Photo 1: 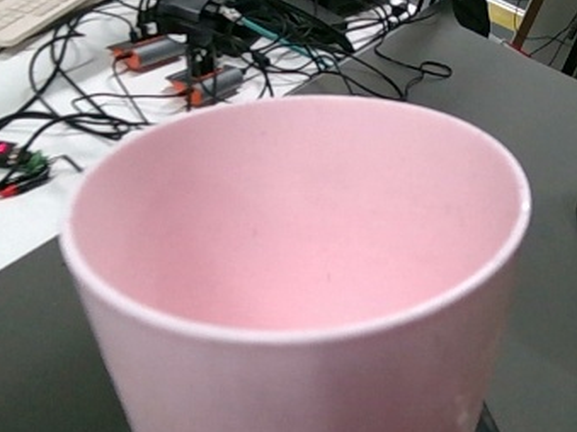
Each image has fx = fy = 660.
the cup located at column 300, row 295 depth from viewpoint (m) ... 0.152
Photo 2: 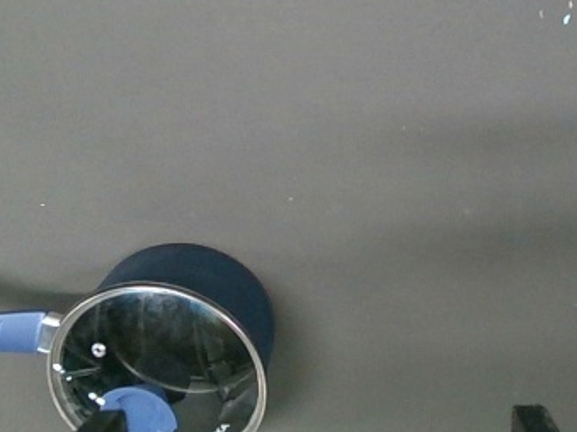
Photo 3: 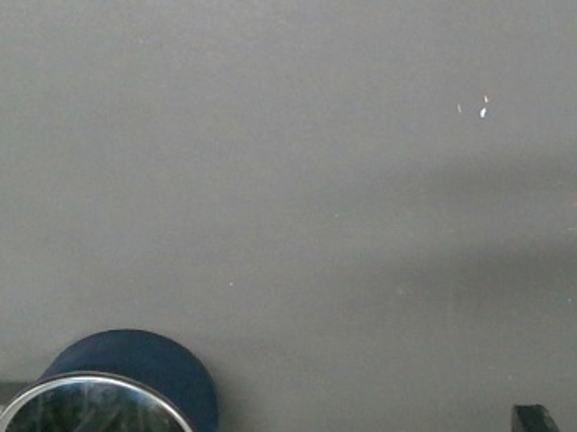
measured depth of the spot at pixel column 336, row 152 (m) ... 0.529
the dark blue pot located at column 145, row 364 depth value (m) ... 0.555
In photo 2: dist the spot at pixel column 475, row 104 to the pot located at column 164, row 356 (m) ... 0.310
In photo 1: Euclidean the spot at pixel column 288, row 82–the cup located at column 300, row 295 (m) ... 0.868
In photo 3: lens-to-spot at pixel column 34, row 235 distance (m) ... 0.575
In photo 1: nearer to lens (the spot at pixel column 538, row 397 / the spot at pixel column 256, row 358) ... spot at pixel column 256, row 358
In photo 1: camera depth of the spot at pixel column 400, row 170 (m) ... 0.134
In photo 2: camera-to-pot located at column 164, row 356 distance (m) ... 0.528
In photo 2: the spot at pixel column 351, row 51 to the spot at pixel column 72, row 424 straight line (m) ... 0.369
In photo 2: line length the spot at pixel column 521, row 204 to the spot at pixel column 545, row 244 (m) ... 0.041
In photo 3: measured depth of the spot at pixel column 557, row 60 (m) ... 0.490
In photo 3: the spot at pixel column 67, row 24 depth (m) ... 0.520
